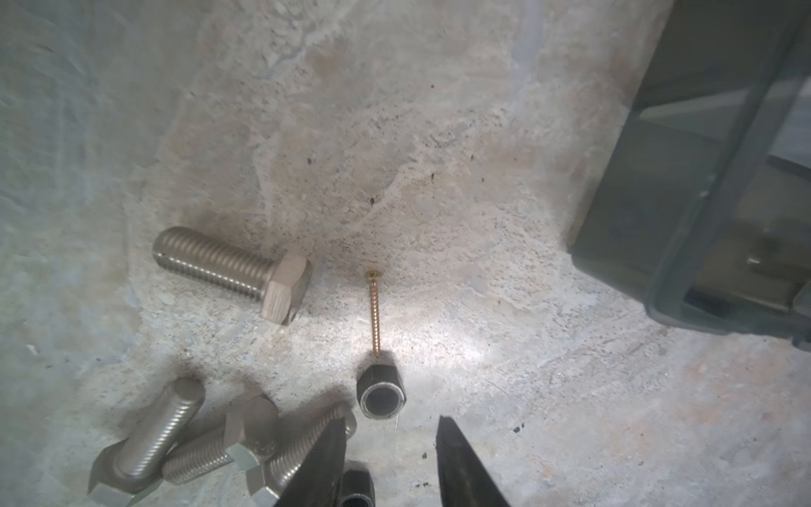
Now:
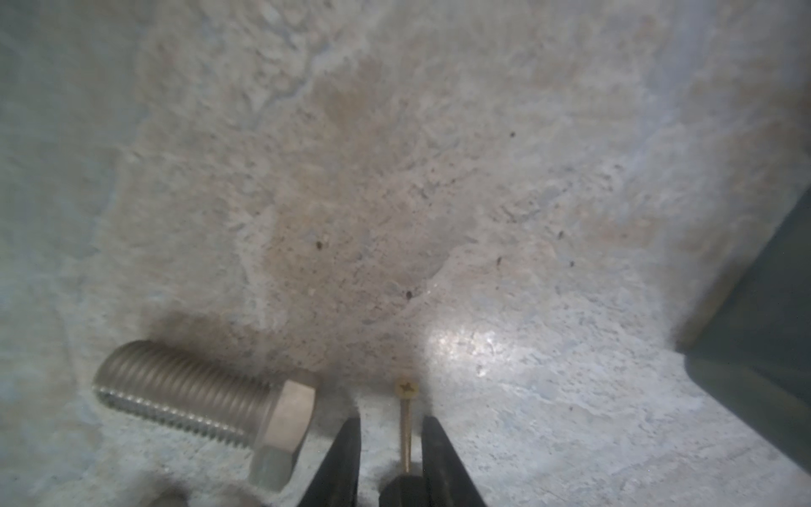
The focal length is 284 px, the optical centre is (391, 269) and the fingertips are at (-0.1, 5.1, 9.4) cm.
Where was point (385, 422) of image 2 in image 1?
[359, 311]
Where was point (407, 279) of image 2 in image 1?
[370, 188]
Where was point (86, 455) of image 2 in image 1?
[126, 338]
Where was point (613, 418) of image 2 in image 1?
[532, 311]
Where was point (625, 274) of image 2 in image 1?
[520, 189]
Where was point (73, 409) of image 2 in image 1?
[122, 293]
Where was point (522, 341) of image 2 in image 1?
[455, 241]
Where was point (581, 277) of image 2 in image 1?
[490, 190]
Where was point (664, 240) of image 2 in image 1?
[543, 163]
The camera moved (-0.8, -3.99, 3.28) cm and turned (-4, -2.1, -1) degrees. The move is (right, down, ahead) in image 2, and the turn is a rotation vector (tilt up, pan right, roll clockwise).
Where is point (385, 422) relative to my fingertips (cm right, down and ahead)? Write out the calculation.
Match in image 1: (359, 311)
Lens distortion: small
Without the rotation = (359, 311) rotated by (4, 2.1, 1) degrees = (369, 290)
Parallax in y = 290 - 422 = -132 px
Pixels from centre = 290 - 269 = 21 px
Depth = (focal length * move down - pixels from centre * move ahead) / parallax = (284 * (-3.99) - 21 * 3.28) / (-132) = (-1133.16 - 68.88) / (-132) = -1202.04 / (-132) = 9.1 cm
Right of the camera ≈ -0.2 cm
Down from the camera ≈ 4.6 cm
From the fingertips = (right, down, depth) - fingertips = (-0.2, 4.6, 9.1) - (-0.1, 5.1, 9.4) = (-0.1, -0.5, -0.3) cm
Between the fingers? yes
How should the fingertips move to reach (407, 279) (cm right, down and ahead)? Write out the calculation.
Match in image 1: (370, 188)
Lens distortion: small, but non-square pixels can throw off triangulation
Depth by eye ≈ 7.6 cm
Right of the camera = (x - centre x) * depth / focal length = (407 - 391) * 7.6 / 284 = 0.4 cm
Down from the camera = (y - centre y) * depth / focal length = (279 - 269) * 7.6 / 284 = 0.3 cm
From the fingertips = (right, down, depth) - fingertips = (0.4, 0.3, 7.6) - (-0.1, 5.1, 9.4) = (0.5, -4.8, -1.8) cm
Between the fingers? no
